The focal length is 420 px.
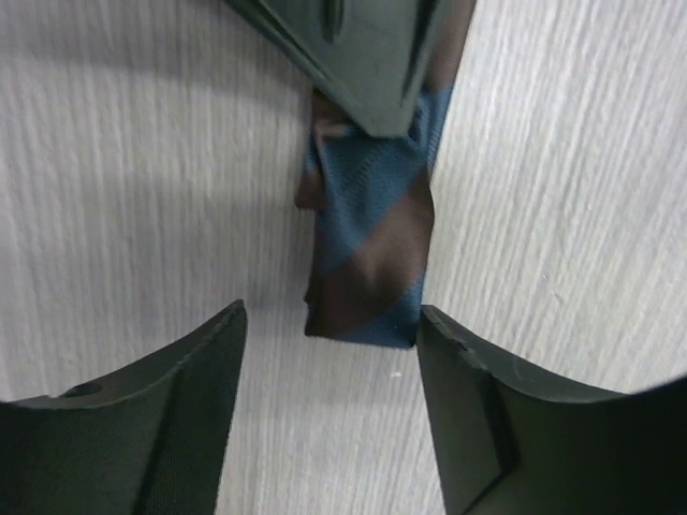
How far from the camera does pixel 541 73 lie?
0.439 ft

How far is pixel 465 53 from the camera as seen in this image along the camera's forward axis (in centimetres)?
13.0

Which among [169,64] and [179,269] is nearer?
[169,64]

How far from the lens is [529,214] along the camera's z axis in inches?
5.92

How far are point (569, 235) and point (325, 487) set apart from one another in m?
0.15

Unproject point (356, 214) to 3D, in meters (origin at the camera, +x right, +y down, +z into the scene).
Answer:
(0.004, -0.013, 0.124)

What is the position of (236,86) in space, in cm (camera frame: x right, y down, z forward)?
(-3.3, -5.3, 12.9)

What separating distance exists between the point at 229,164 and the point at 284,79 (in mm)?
32

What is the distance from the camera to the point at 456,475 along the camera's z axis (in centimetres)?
10.4

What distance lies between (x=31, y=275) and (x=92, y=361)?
0.04 metres

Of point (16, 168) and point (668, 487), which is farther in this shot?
point (16, 168)

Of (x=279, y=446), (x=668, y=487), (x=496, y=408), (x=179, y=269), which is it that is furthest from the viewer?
(x=279, y=446)

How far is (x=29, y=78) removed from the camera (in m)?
0.12

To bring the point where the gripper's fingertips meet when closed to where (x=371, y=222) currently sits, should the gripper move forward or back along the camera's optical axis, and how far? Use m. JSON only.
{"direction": "back", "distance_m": 0.025}

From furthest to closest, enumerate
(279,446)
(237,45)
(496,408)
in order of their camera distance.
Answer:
(279,446)
(237,45)
(496,408)

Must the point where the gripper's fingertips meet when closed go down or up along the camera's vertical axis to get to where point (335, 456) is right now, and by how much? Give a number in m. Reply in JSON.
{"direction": "down", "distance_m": 0.068}

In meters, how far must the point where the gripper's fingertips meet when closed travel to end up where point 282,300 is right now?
0.02

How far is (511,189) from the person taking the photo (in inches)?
5.78

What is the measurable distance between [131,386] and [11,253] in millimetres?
102

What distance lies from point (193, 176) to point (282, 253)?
0.128 ft

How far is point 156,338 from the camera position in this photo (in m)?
0.16

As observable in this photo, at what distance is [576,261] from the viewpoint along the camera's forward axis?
0.16 metres

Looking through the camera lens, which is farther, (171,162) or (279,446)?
(279,446)

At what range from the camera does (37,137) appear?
0.13m

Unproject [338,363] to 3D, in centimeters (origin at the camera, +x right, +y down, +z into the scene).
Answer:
(-0.2, 4.1, 16.7)

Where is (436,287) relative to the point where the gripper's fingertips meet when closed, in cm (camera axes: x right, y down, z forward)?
(3.8, -0.8, 0.9)
